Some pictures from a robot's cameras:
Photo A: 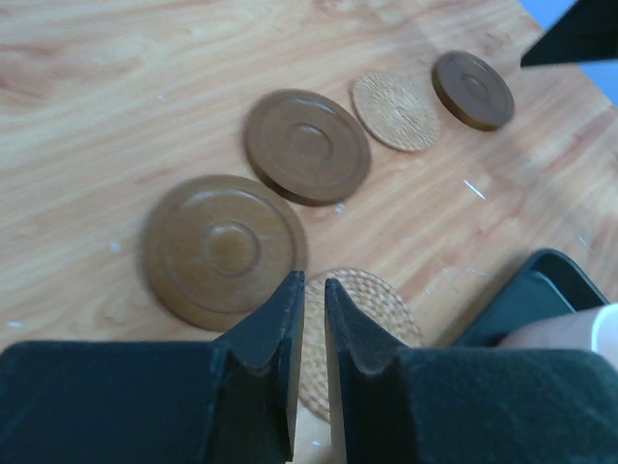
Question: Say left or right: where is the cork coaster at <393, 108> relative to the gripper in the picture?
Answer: right

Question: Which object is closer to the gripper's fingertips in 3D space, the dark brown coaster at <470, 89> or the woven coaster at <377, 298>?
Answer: the woven coaster

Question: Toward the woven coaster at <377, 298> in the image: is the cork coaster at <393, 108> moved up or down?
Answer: down

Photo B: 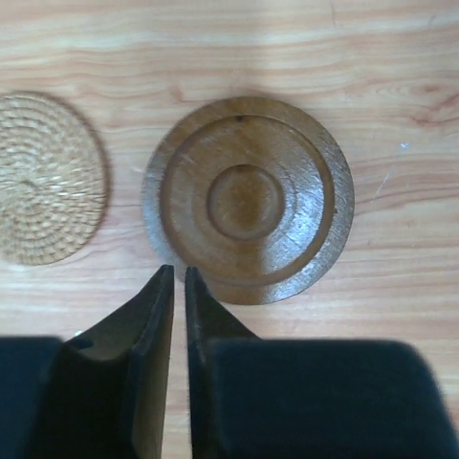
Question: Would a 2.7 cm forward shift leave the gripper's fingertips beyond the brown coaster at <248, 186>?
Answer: nope

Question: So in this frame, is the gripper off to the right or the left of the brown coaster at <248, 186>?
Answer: left

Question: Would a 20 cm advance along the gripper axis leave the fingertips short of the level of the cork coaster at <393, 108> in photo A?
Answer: yep

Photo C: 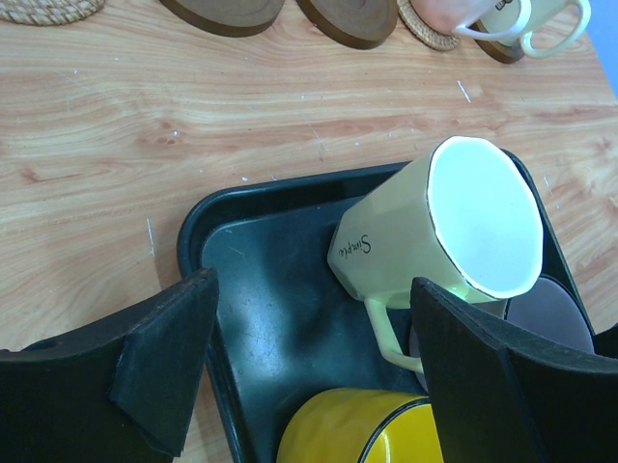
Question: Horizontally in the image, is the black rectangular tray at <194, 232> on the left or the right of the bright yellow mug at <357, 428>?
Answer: left

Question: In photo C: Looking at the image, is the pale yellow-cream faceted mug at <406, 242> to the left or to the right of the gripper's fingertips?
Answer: right

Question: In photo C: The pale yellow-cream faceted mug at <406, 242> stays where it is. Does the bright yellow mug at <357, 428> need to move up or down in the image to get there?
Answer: up

